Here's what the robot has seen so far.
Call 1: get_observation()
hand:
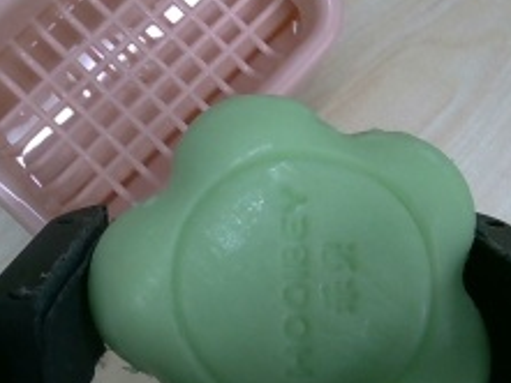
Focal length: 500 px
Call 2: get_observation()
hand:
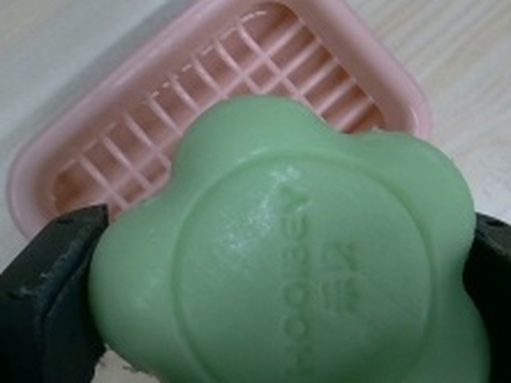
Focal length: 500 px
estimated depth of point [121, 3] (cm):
18
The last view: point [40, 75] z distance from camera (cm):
18
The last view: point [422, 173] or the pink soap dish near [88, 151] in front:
point [422, 173]
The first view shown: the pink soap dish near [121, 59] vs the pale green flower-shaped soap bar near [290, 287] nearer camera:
pale green flower-shaped soap bar
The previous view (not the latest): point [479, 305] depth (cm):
8
